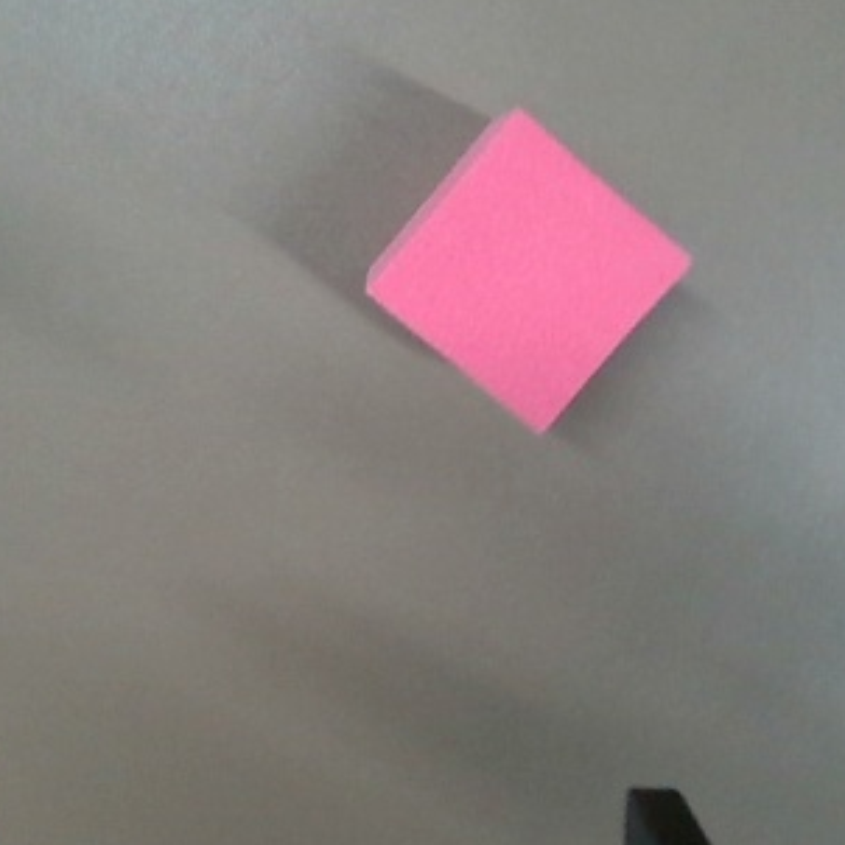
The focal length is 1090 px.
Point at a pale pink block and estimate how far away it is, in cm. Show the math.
Location: (524, 270)
Opposite edges: (448, 360), (602, 182)
Span in pixels = √((602 - 448)² + (360 - 182)²) = 235 px
Real span ≈ 5.9 cm
Distance = focal length · real span / span in pixels = 1090 · 5.9 / 235 = 27.4 cm
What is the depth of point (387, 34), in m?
0.319
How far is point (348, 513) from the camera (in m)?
0.352
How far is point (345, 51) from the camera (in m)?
0.320
